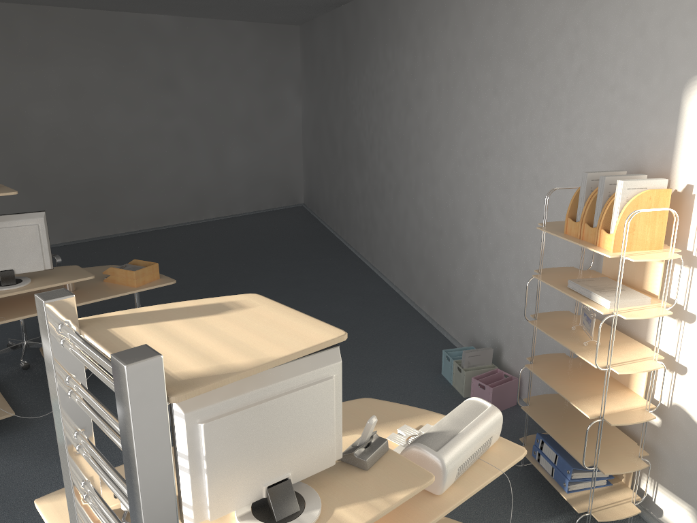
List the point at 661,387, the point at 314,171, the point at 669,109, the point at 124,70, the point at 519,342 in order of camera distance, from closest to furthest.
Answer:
the point at 669,109, the point at 661,387, the point at 519,342, the point at 124,70, the point at 314,171

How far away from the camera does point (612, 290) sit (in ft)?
8.90

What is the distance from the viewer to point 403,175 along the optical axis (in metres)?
5.85

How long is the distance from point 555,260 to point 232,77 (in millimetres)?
7065

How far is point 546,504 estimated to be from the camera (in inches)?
121

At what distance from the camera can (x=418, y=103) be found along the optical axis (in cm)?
536

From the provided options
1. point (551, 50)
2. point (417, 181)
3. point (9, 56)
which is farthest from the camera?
point (9, 56)

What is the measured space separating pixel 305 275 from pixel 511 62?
11.8 ft

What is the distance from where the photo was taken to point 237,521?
167 centimetres

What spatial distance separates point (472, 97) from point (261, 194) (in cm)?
620

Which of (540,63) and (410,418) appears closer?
(410,418)

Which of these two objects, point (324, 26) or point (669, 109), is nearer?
point (669, 109)

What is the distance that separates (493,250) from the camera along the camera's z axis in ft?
14.0

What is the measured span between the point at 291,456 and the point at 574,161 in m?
2.40

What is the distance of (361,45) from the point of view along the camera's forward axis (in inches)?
268

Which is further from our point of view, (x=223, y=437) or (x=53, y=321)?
(x=223, y=437)

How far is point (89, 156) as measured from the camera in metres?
8.10

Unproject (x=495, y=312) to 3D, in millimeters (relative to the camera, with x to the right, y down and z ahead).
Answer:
(1048, 362, 4313)

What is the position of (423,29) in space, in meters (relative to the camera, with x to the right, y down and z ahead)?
(0.64, -1.97, 5.13)

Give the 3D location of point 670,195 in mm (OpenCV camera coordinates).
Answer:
(1337, -275, 2504)

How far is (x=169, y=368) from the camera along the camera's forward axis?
1.29 m

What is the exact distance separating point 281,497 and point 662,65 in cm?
241

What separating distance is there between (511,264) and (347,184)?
409cm
